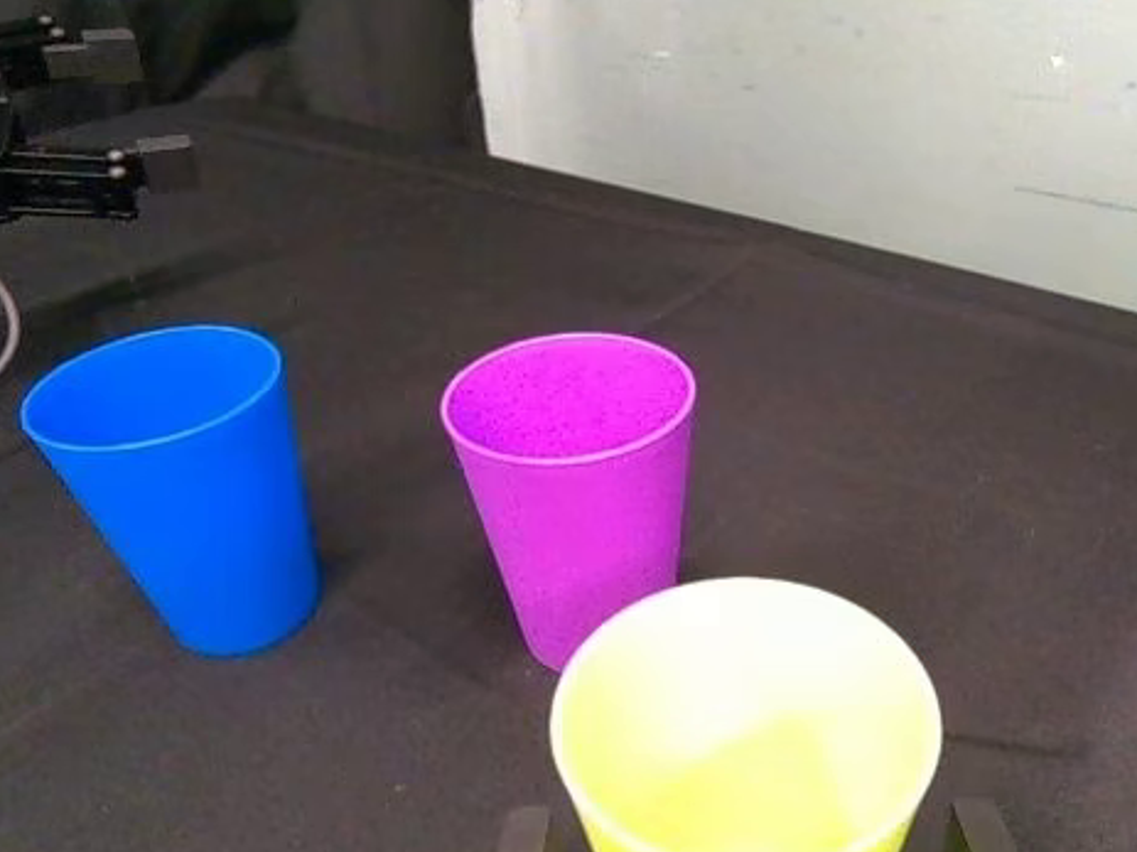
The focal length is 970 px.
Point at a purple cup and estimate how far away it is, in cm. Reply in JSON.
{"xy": [568, 428], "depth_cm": 28.1}
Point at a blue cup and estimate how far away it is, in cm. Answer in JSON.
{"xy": [219, 538], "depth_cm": 25.7}
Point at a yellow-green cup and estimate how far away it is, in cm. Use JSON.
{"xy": [747, 728], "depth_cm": 19.9}
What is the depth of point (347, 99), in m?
0.88
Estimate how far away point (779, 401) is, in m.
0.40
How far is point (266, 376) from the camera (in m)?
0.28
